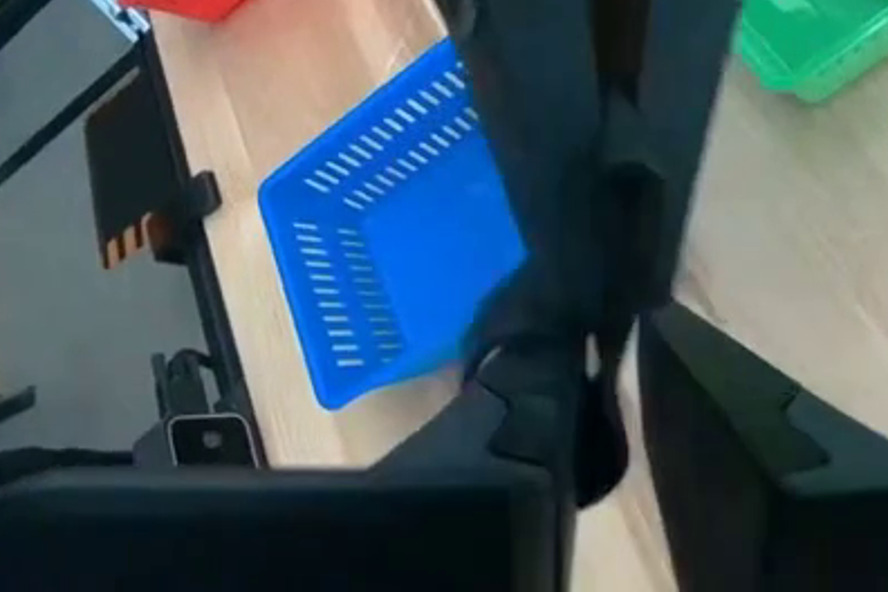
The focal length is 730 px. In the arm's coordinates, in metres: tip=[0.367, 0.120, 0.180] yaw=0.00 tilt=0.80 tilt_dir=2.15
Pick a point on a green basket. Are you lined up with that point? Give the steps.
Green basket: at (826, 21)
Spot straight below the gripper: (616, 316)
Error right in the picture ≈ 0.014 m
Error up in the picture ≈ 0.137 m
Picture right, in the arm's axes = (cos(yaw), sin(yaw)) = (cos(0.00), sin(0.00)) = (1.000, 0.000)
Picture up, in the arm's axes = (-sin(yaw), cos(yaw)) = (0.000, 1.000)
Move = error right * picture right + error up * picture up = 0.014 * (1.000, 0.000) + 0.137 * (0.000, 1.000) = (0.014, 0.137) m
New position = tip + move = (0.367, 0.120) + (0.014, 0.137) = (0.381, 0.257) m
Length of the move = sqrt(0.014^2 + 0.137^2) = 0.138 m
Lined up (within 0.02 m)? 0.138 >= 0.02, so no
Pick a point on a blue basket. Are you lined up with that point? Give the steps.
Blue basket: at (393, 234)
Spot straight below the gripper: (616, 316)
Error right in the picture ≈ -0.193 m
Error up in the picture ≈ 0.068 m
Picture right, in the arm's axes = (cos(yaw), sin(yaw)) = (cos(0.00), sin(0.00)) = (1.000, 0.000)
Picture up, in the arm's axes = (-sin(yaw), cos(yaw)) = (0.000, 1.000)
Move = error right * picture right + error up * picture up = -0.193 * (1.000, 0.000) + 0.068 * (0.000, 1.000) = (-0.193, 0.068) m
New position = tip + move = (0.367, 0.120) + (-0.193, 0.068) = (0.174, 0.188) m
Length of the move = sqrt((-0.193)^2 + 0.068^2) = 0.205 m
Lined up (within 0.02 m)? 0.205 >= 0.02, so no
